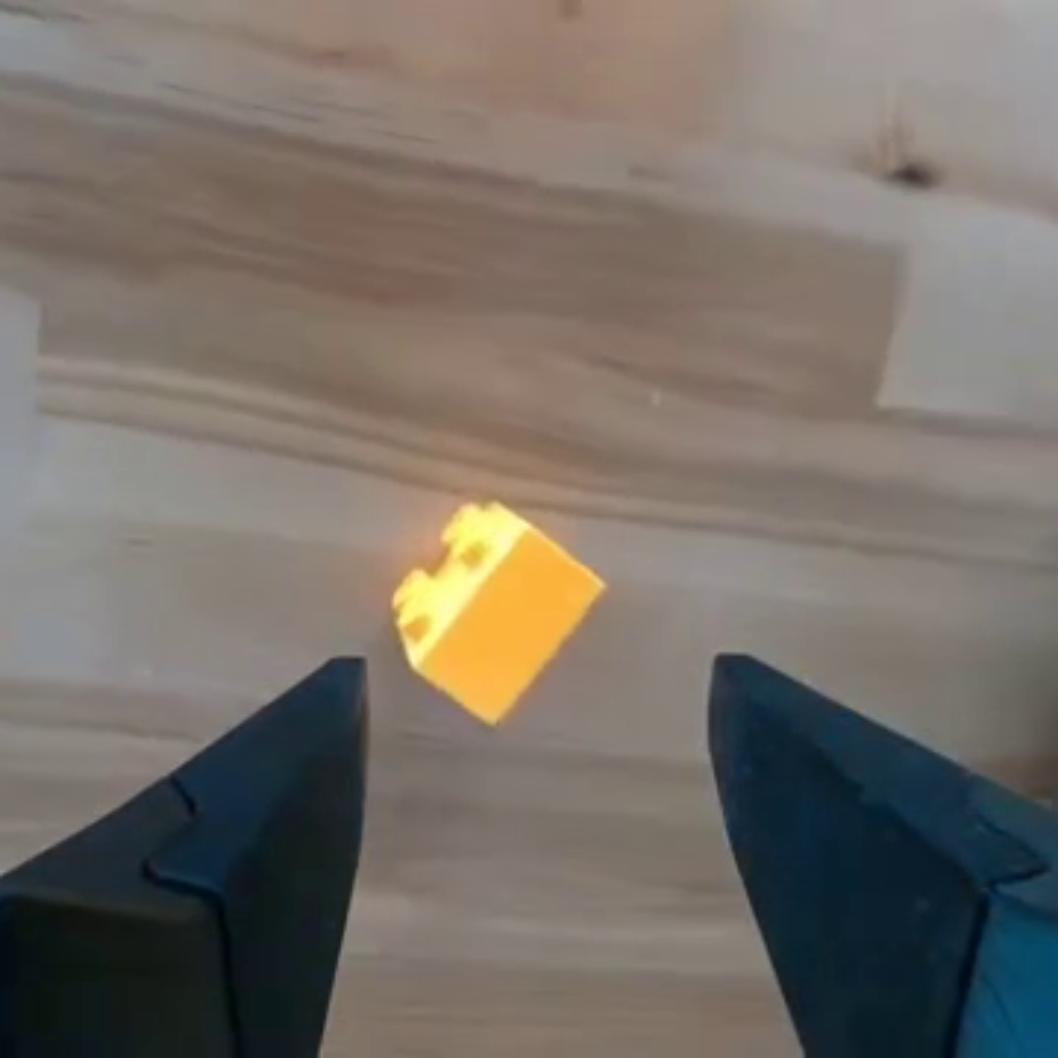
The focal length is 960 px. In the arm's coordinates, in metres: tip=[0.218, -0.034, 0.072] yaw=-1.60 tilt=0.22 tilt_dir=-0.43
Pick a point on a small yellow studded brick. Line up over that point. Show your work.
Small yellow studded brick: at (489, 612)
Going straight down, the gripper lands at: (493, 588)
Error right in the picture ~ -0.001 m
Error up in the picture ~ -0.004 m
Picture right, in the arm's axes = (cos(yaw), sin(yaw)) = (cos(-1.60), sin(-1.60)) = (-0.029, -1.000)
Picture up, in the arm's axes = (-sin(yaw), cos(yaw)) = (1.000, -0.029)
Move = error right * picture right + error up * picture up = -0.001 * (-0.029, -1.000) + (-0.004) * (1.000, -0.029) = (-0.004, 0.001) m
Goal = tip + move = (0.218, -0.034) + (-0.004, 0.001) = (0.214, -0.033) m
Length of the move = sqrt((-0.004)**2 + 0.001**2) = 0.004 m
Lined up already (within 0.02 m)? 0.004 < 0.02, so yes
